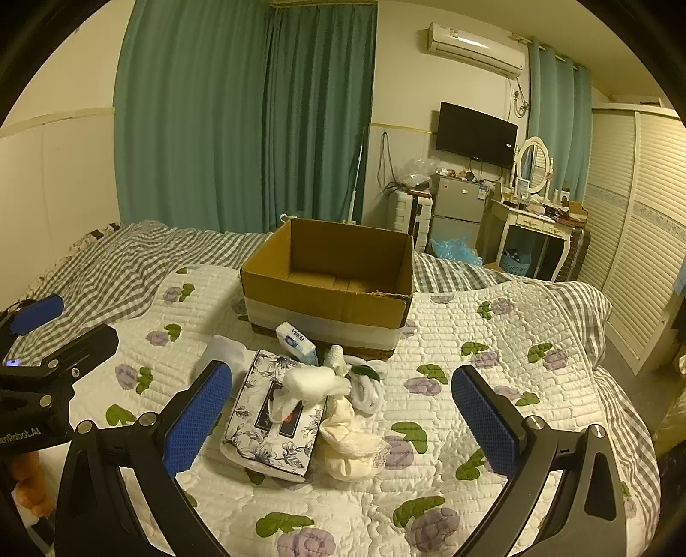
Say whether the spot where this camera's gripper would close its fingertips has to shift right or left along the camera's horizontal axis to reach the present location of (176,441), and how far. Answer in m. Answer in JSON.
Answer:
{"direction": "left", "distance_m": 0.056}

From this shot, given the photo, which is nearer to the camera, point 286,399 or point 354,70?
point 286,399

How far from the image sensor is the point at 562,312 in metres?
0.332

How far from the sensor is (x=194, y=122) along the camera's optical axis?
1146 millimetres

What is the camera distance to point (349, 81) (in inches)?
70.15

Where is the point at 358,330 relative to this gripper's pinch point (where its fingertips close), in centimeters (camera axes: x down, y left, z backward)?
(2.0, -2.0, -21.0)

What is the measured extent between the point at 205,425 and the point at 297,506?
18.6 cm

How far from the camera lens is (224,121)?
4.877ft

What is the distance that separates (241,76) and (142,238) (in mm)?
1777

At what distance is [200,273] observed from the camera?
48.6 cm

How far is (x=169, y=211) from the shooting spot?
1.138m

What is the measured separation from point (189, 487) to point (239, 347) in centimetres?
18.5

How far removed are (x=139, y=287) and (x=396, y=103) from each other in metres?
2.280

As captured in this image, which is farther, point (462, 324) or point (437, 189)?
point (437, 189)

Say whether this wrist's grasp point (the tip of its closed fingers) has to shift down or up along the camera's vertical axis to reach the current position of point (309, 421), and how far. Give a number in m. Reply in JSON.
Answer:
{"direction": "down", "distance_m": 0.088}

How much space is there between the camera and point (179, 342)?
0.342m

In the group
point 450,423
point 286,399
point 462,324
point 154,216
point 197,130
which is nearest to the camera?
point 286,399

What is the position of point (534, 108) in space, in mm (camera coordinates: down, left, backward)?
(-1675, -1807, -1535)

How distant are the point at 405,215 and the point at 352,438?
72.84 inches

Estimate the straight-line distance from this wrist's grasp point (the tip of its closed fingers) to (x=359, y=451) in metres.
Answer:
0.145

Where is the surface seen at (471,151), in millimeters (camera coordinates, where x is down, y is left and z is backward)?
(-1176, -1120, -1864)

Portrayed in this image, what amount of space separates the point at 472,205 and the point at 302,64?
1944 mm

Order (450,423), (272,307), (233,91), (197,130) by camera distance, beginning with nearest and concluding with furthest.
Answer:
(450,423) → (272,307) → (197,130) → (233,91)

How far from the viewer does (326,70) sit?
1.759 meters

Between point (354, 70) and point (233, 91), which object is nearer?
point (233, 91)

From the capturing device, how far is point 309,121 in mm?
2015

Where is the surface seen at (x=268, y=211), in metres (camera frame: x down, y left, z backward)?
(-0.708, 0.684, -2.324)
